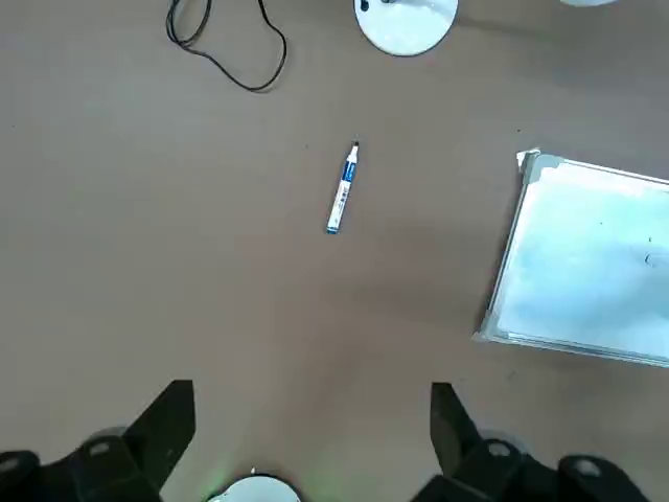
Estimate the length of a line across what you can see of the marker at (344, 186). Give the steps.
Real size ≈ 13.9 cm
Edge pixels: (331, 234), (357, 141)
Apparent size = √((357 - 331)² + (234 - 141)²) = 97 px
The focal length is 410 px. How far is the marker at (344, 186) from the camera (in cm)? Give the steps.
Distance = focal length × real size / apparent size = 410 × 13.9 / 97 = 58.8 cm
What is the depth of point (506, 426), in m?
0.696
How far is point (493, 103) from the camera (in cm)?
58.1
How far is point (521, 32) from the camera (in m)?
0.562
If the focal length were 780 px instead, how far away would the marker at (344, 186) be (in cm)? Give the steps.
Distance = focal length × real size / apparent size = 780 × 13.9 / 97 = 111.8 cm
